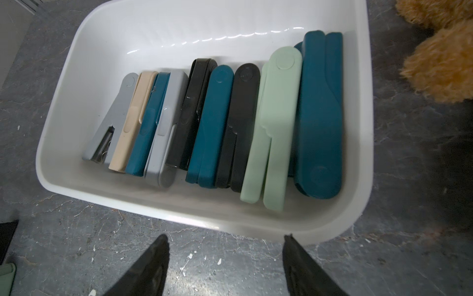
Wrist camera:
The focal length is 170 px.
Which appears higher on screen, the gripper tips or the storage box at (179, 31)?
The storage box at (179, 31) is higher in the photo.

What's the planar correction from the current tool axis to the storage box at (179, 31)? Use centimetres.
Move the gripper 7.2 centimetres left and 12.2 centimetres up.

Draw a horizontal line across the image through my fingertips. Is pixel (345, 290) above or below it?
Pixel (345, 290) appears below the fingertips in the image.

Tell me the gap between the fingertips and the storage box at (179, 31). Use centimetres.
Close to 26.3 centimetres.

